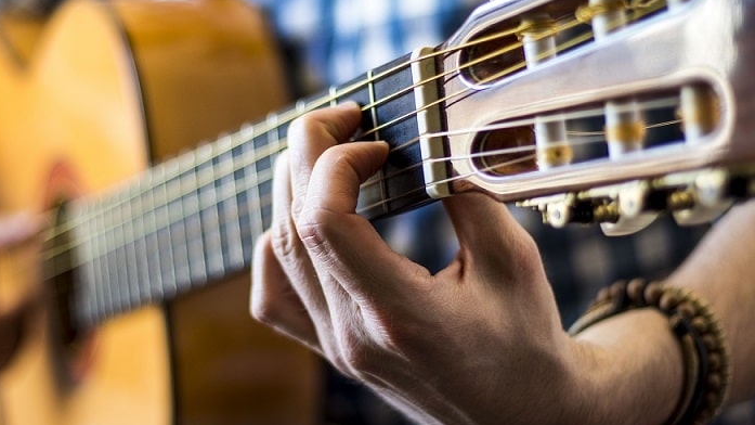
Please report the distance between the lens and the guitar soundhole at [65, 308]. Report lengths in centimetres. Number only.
80.8
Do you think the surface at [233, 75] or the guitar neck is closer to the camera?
guitar neck
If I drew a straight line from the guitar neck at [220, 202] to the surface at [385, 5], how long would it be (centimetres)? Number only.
14.6
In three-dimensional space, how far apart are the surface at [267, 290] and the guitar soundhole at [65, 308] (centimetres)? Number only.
28.2
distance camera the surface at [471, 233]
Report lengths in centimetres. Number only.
50.4
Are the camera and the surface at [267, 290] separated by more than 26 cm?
Yep
